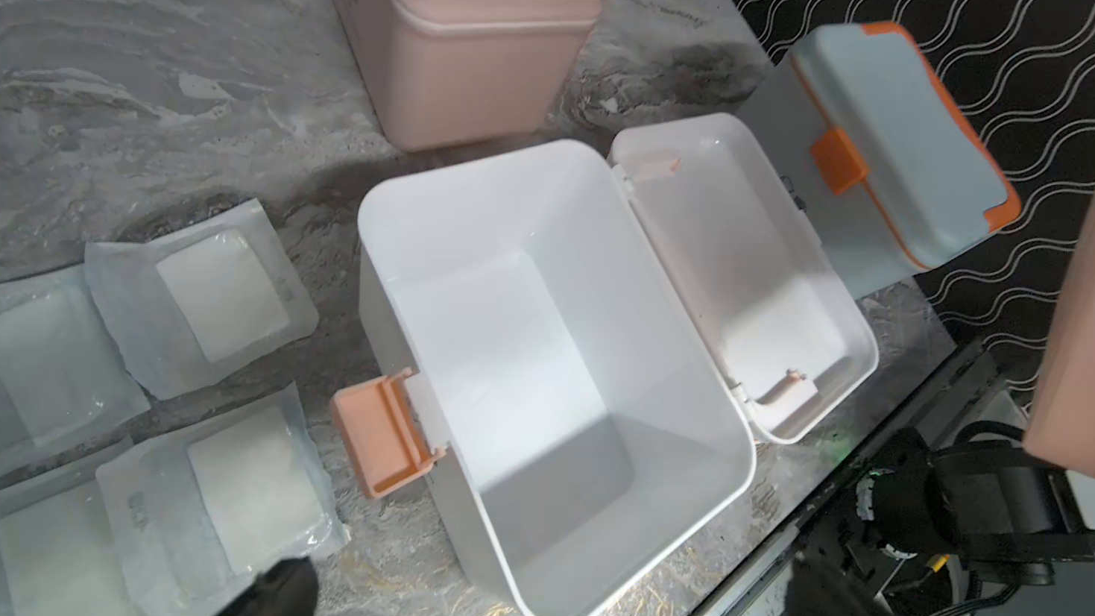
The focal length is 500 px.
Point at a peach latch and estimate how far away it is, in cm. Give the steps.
Position in the image: (371, 415)
Edges: (366, 382), (409, 482)
Size in pixels = √((409 - 366)² + (482 - 382)²) = 109 px
Real size ≈ 4.5 cm
Distance from the camera = focal length · real size / size in pixels = 500 · 4.5 / 109 = 20.6 cm
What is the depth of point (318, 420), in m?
0.32
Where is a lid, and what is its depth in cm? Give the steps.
Position in the image: (898, 144)
Edges: (814, 29), (963, 250)
Size in pixels = √((963 - 814)² + (250 - 29)²) = 267 px
Real size ≈ 20.7 cm
Distance from the camera = focal length · real size / size in pixels = 500 · 20.7 / 267 = 38.8 cm
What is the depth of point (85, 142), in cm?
32.5
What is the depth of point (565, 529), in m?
0.35
